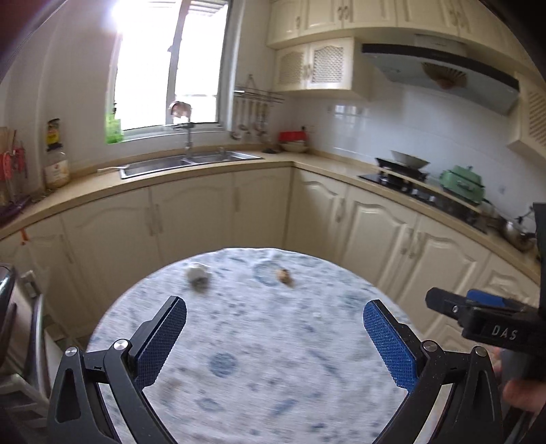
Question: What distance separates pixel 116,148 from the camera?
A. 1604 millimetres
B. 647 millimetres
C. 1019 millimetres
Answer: C.

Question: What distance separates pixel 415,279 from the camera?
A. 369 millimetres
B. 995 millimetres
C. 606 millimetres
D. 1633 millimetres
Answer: B.

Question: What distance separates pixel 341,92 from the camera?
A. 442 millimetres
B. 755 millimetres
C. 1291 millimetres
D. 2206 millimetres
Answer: C.

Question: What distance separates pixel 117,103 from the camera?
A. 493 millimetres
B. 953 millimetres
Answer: B.

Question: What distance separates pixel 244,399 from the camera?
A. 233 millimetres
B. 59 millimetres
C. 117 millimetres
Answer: A.

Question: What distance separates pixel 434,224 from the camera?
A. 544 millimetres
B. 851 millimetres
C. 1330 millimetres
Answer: B.

